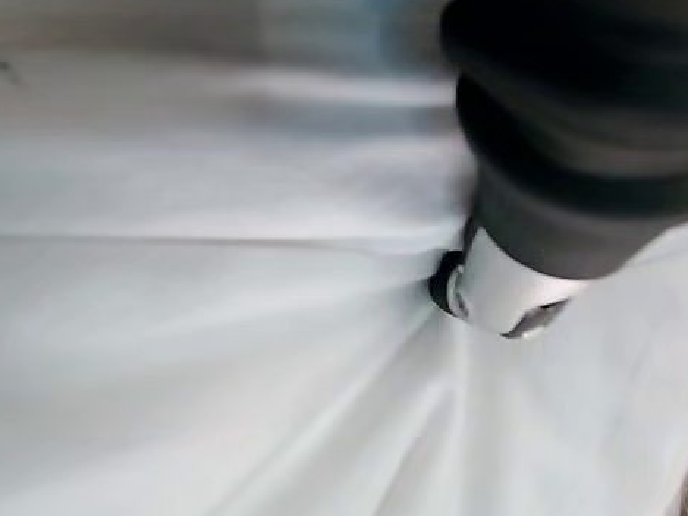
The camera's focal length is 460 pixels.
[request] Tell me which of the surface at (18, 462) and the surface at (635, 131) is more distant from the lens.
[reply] That would be the surface at (18, 462).
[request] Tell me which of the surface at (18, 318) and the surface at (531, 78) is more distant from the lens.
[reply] That would be the surface at (18, 318).
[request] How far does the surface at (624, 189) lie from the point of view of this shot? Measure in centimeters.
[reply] Somewhere near 10.0 cm.
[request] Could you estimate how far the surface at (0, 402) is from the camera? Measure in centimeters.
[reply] Maybe 10.6 cm.
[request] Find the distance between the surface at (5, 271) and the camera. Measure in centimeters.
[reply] 10.5 cm, roughly.
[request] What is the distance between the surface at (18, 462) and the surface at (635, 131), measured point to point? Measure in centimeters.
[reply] It's about 14.6 cm.
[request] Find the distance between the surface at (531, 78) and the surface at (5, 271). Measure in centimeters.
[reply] Roughly 11.9 cm in a straight line.
